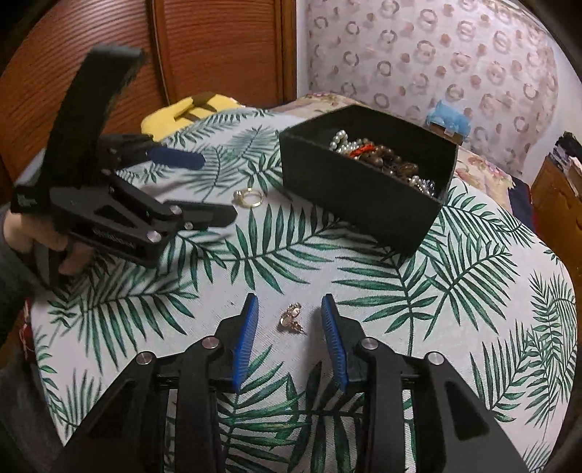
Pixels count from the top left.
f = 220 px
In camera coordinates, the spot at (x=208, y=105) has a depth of 58 centimeters.
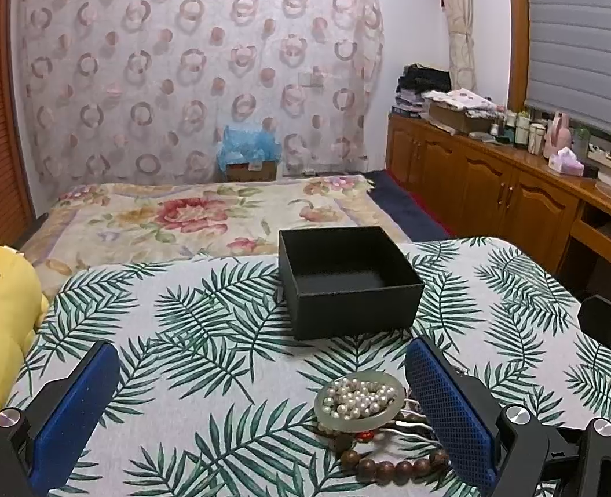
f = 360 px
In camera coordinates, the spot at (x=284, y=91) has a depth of 207 centimeters.
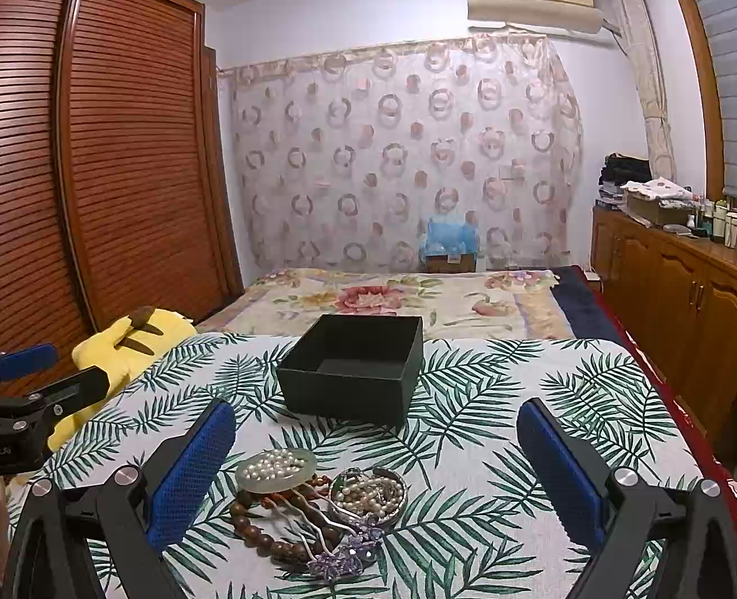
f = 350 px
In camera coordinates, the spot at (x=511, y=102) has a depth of 177 centimeters.
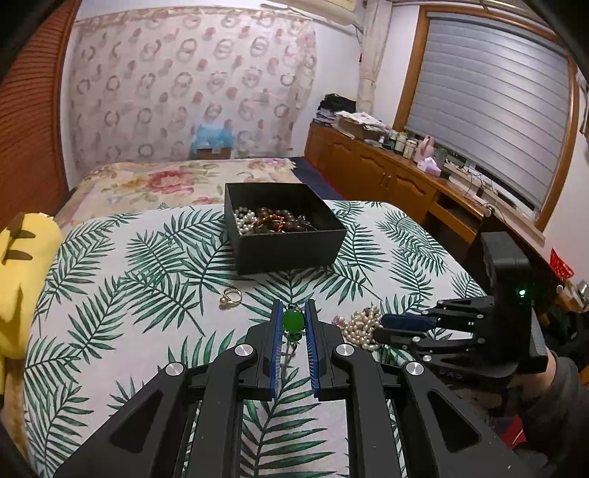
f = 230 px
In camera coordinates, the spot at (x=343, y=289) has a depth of 26 centimeters.
